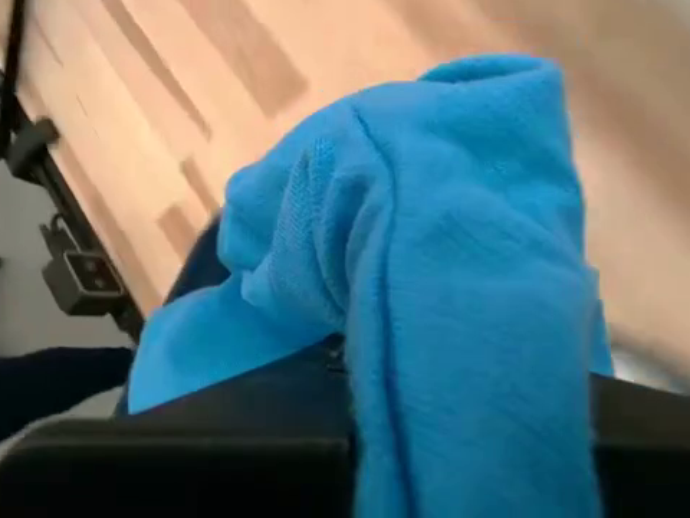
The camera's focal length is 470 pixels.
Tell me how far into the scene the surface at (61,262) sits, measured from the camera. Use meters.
Looks like 0.367 m.
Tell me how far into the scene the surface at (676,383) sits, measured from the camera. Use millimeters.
The surface at (676,383) sits about 296 mm away.
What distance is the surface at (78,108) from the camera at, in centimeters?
About 45.5 cm from the camera.
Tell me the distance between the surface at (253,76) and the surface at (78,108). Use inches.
About 7.4 in, straight-line.
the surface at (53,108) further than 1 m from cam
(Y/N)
N.
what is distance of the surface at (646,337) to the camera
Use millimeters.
The depth is 305 mm.
